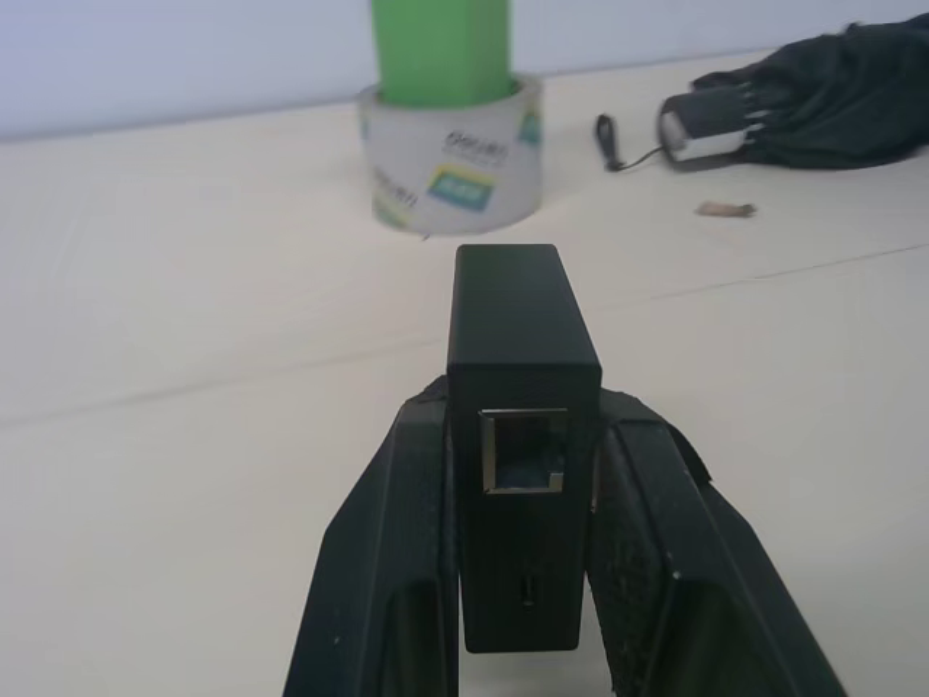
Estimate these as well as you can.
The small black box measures 0.7 in across.
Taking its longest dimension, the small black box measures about 2.8 in.
